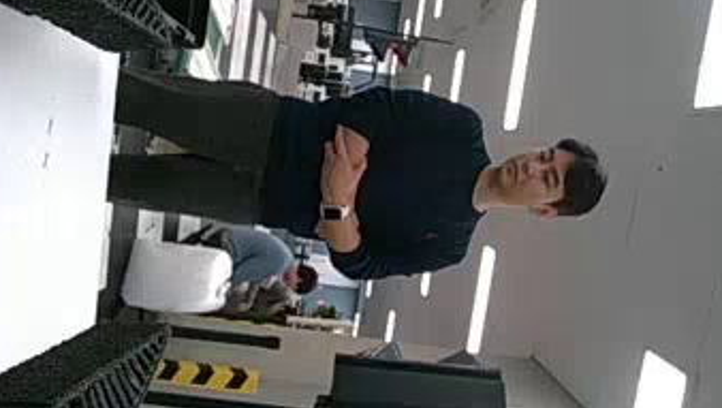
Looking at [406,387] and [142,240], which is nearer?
[406,387]

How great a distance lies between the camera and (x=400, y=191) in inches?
45.29

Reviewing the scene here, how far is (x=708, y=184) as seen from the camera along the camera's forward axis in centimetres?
211.4

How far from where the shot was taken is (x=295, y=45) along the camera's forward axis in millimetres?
6688

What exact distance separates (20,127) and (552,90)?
13.025 ft

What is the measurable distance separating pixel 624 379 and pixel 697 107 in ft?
4.639

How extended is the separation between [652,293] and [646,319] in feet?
0.448

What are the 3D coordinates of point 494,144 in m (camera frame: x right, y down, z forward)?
(1.424, -0.646, 4.996)

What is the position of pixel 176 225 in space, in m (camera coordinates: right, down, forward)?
(-1.303, 0.150, 3.222)

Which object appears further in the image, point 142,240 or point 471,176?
point 142,240

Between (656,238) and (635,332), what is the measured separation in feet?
1.650

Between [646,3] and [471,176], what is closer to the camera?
[471,176]

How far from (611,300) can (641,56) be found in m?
1.427

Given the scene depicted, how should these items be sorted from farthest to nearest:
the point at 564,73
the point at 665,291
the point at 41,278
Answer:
the point at 564,73 → the point at 665,291 → the point at 41,278

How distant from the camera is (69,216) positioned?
0.542 m

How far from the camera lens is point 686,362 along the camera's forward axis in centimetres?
211.3

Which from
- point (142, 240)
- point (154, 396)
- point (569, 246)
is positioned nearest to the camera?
point (154, 396)

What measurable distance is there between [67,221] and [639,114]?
2921mm

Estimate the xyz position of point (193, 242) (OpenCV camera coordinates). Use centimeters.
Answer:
(-134.7, 30.7, 368.2)

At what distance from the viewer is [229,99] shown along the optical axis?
3.646ft

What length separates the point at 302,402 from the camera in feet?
8.575

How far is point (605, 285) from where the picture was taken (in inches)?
109.28

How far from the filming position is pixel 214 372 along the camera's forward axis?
102.35 inches
